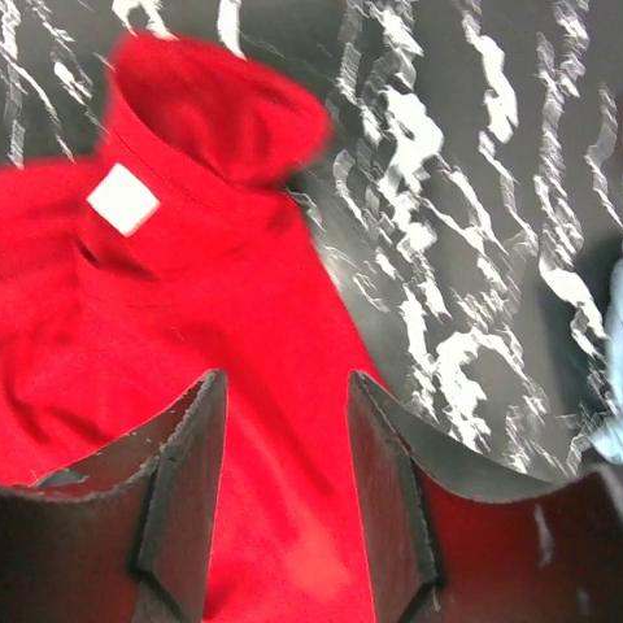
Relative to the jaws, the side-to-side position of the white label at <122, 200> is 8 cm left.
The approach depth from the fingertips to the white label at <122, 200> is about 13 cm.
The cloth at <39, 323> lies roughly 19 cm from the fingertips.
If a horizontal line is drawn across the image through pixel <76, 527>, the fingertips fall above it.
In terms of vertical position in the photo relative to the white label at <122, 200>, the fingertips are further down.
